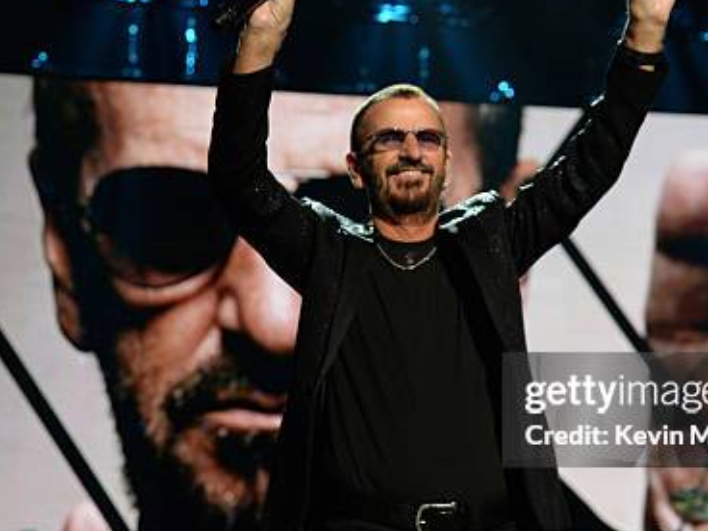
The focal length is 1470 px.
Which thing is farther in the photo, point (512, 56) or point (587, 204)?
point (512, 56)

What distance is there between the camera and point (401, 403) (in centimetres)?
240

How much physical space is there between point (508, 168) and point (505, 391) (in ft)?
22.7

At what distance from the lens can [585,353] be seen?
9.23 meters

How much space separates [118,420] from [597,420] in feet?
9.40

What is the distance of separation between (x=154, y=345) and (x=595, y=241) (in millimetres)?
2821

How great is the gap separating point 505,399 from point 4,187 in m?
7.03

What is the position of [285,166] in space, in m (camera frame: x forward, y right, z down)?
(9.16, -0.42, -0.61)

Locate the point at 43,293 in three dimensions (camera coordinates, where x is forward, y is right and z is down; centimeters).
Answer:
(895, -187, 17)

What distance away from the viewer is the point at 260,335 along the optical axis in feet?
29.9

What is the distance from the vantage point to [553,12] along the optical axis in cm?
942

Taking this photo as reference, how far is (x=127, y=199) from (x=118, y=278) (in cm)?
49

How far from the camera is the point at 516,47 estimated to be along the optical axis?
9.57m

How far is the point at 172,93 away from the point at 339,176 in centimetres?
115

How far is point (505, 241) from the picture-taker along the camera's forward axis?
2.58 m

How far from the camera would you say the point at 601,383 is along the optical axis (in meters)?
8.99

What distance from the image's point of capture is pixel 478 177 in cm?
925

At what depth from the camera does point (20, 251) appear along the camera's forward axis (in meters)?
8.96

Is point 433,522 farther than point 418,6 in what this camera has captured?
No

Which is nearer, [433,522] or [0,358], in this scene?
[433,522]

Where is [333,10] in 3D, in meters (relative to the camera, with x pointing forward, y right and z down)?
(9.27, -0.13, -1.60)
